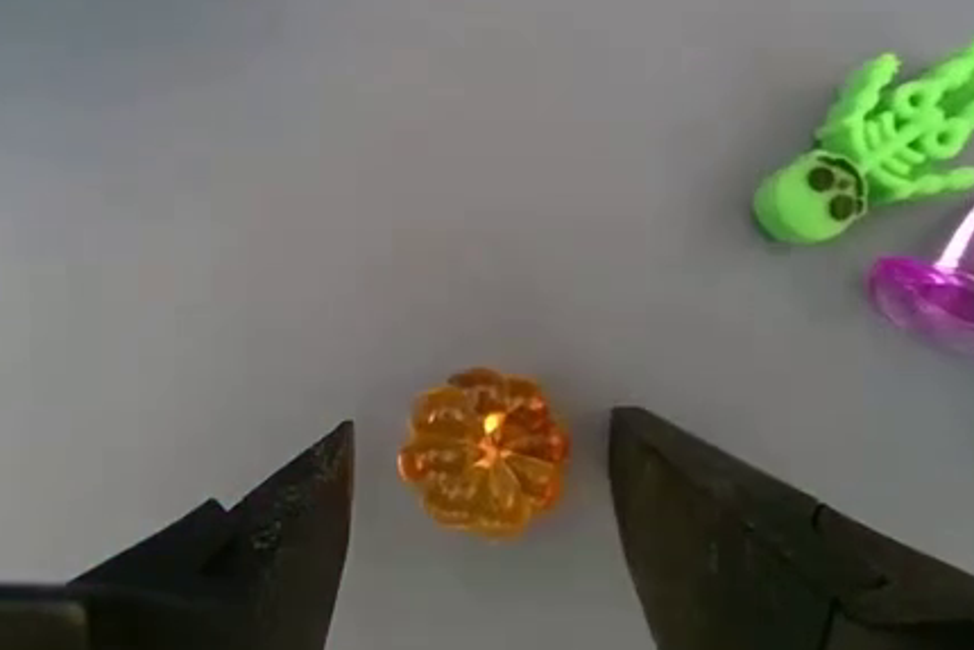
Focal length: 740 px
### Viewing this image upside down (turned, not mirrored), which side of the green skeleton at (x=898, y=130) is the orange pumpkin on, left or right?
right

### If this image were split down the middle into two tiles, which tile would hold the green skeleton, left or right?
right

